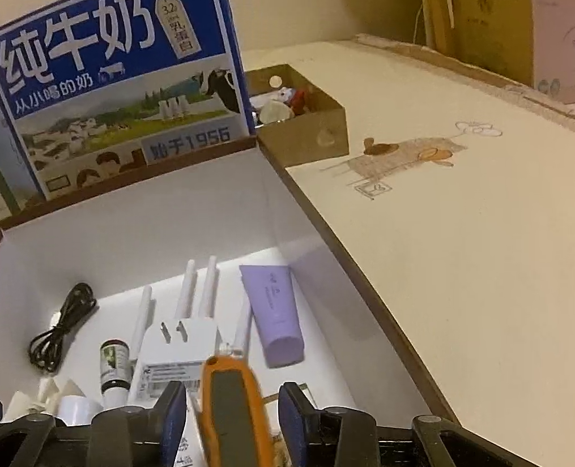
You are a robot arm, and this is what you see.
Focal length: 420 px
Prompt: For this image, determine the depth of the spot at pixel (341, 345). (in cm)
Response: ~25.1 centimeters.

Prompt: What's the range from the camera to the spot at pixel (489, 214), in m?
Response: ~0.421 meters.

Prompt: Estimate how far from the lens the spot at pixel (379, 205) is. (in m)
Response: ~0.457 meters.

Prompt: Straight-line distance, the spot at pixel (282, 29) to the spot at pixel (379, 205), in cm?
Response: ~91.3 centimeters.

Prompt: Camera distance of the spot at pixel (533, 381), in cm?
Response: ~25.4 centimeters.

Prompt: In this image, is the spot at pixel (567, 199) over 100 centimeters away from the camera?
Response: No.

